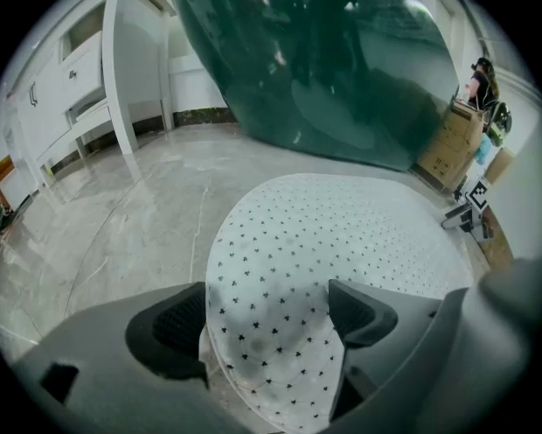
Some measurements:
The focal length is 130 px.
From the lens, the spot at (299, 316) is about 88mm away.
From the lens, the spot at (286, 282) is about 107mm away.
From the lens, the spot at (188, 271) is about 105mm away.
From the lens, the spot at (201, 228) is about 141mm away.
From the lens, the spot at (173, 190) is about 185mm away.
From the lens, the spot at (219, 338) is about 71mm away.
